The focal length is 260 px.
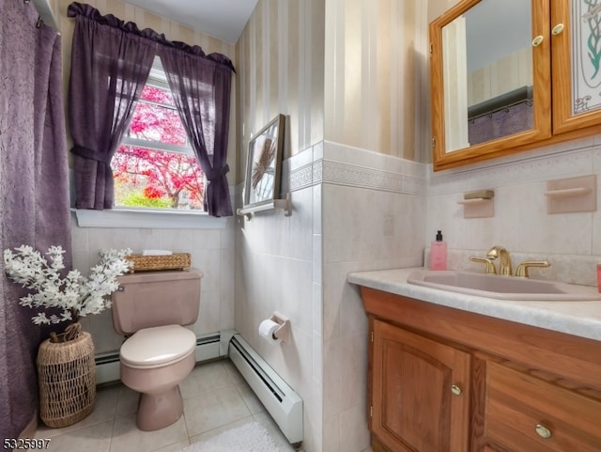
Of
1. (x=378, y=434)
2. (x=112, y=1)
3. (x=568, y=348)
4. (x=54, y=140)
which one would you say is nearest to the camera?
(x=568, y=348)

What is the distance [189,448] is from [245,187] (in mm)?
1507

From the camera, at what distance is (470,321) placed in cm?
82

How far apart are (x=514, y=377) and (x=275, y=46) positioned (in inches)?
76.2

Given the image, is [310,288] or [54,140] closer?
[310,288]

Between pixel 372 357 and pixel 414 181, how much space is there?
96 cm

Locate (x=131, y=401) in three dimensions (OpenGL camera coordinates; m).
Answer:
(-1.06, -1.10, -1.66)

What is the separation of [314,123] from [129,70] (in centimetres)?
153

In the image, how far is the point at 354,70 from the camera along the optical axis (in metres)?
1.27

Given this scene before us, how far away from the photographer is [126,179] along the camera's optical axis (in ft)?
6.57

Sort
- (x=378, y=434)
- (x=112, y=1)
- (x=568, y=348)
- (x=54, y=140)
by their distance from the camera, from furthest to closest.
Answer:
(x=112, y=1), (x=54, y=140), (x=378, y=434), (x=568, y=348)

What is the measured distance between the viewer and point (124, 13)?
75.2 inches

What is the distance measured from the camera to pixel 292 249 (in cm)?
142

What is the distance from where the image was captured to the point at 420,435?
100cm

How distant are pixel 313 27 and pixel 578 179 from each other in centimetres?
129

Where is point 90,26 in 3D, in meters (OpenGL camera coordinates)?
(-1.39, 1.32, -1.76)

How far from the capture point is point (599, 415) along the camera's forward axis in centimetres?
59

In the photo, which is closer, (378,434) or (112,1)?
(378,434)

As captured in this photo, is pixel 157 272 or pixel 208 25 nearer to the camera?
pixel 157 272

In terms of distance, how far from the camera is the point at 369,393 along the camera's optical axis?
1247 mm

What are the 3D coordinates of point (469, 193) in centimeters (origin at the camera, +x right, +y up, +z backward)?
(85, 17, -133)

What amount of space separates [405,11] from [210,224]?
191 centimetres

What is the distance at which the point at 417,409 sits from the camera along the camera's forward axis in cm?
101
